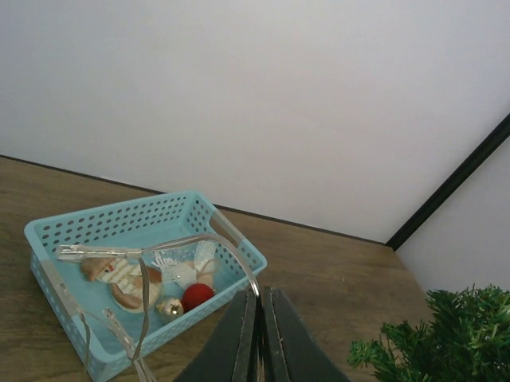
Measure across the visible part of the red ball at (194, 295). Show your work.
True span ~ 4.6 cm
Edge pixels: (182, 303), (209, 286)
Apparent span = sqrt((209 - 182)**2 + (303 - 286)**2) = 32 px
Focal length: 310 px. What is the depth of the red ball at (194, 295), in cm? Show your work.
Depth = focal length * true span / apparent span = 310 * 4.6 / 32 = 44.6 cm
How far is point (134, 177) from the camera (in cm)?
68.2
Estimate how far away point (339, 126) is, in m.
0.725
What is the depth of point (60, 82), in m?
0.535
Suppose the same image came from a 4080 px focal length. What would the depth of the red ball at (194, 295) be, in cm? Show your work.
Depth = focal length * true span / apparent span = 4080 * 4.6 / 32 = 586.5 cm
